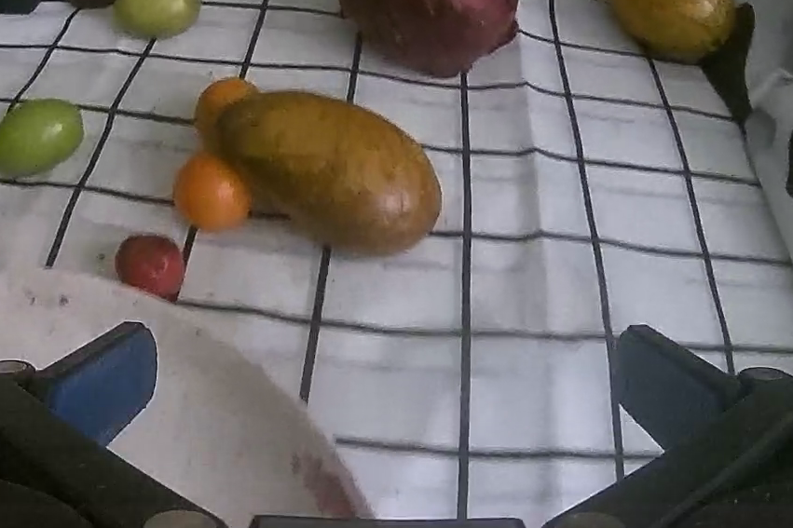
From the camera's own point of view, is the green fruit at pixel (x=35, y=135) toward its right or left?
left

In a frame centered on the brown oval fruit at pixel (x=336, y=184) with image x pointing right, is the x coordinate of the green fruit at pixel (x=35, y=135) positive or negative?
negative

If you faced the camera, which of your ears, right or left, would be farther from the shallow white bowl at pixel (x=229, y=389)?
left

The shallow white bowl at pixel (x=229, y=389) would fall on which page of a book spread, right or left, if the image is printed mirrored?
right

